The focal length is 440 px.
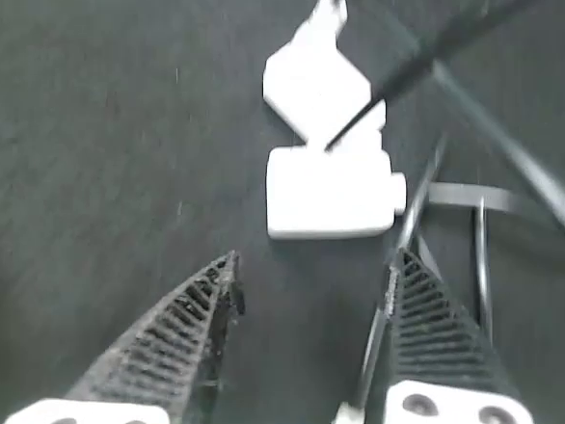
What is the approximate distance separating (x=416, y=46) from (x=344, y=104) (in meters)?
0.06

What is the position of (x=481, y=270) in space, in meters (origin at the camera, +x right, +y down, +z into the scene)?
(0.083, 0.024, 0.184)

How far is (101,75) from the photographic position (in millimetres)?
195

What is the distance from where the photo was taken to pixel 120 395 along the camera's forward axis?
0.266 feet

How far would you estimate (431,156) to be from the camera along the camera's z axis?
0.645ft

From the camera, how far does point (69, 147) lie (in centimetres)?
18.6

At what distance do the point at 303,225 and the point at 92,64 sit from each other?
12.0 centimetres

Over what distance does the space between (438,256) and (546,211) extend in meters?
0.06

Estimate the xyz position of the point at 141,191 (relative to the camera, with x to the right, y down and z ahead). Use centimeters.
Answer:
(-5.9, -0.9, 18.4)

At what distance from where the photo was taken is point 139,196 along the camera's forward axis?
183mm

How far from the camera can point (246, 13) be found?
8.16 inches

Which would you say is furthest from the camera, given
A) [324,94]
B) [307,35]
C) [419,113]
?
[419,113]

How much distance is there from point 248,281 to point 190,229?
32 millimetres

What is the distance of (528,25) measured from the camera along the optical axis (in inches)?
8.55

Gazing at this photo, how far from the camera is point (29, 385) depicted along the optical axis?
0.17 m

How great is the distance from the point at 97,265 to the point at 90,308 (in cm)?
1.7

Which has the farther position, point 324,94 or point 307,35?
point 324,94

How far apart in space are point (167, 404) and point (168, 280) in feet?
0.33

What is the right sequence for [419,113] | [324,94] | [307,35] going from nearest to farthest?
[307,35], [324,94], [419,113]

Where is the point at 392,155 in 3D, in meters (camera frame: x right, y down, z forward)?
(0.049, -0.025, 0.195)

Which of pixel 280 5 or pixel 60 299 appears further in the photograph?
pixel 280 5

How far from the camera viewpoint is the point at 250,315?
0.17m
